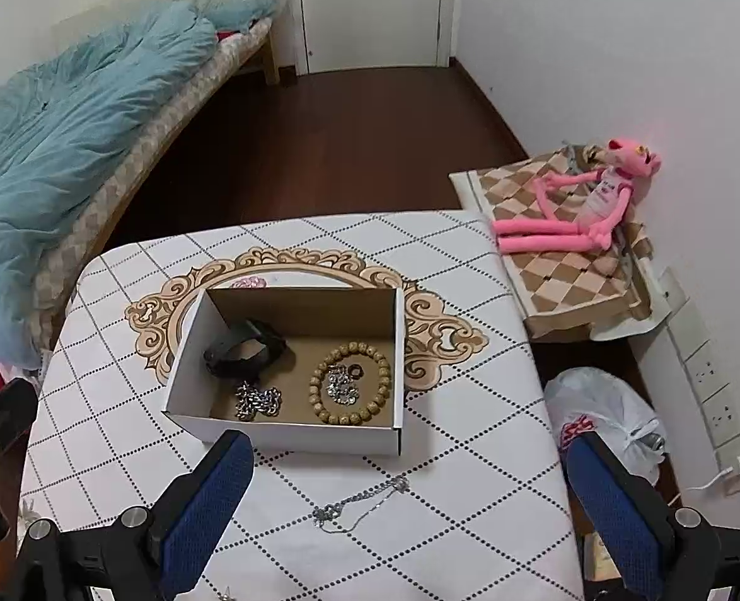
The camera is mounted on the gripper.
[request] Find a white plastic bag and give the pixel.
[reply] 601,412
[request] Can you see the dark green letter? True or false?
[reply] False
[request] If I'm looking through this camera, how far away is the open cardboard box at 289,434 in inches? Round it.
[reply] 10 in
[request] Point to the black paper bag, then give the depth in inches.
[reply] This photo doesn't show any black paper bag.
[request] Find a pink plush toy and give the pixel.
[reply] 582,205
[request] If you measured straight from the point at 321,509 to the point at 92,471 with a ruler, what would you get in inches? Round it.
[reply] 10 in
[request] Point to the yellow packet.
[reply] I can't find the yellow packet in this picture.
